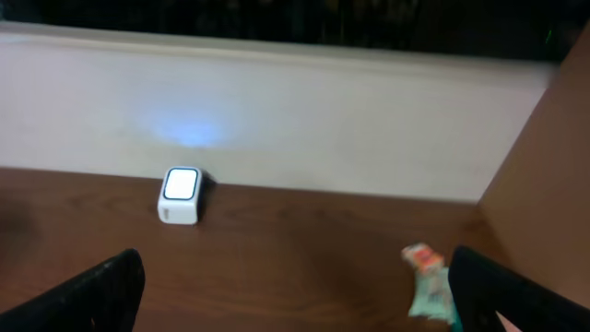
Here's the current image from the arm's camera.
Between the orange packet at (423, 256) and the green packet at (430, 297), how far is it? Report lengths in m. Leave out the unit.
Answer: 0.091
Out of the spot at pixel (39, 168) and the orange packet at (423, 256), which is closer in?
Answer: orange packet at (423, 256)
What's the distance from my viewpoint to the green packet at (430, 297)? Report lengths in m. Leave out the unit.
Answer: 0.591
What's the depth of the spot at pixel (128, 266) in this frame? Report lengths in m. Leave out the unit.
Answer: 0.082
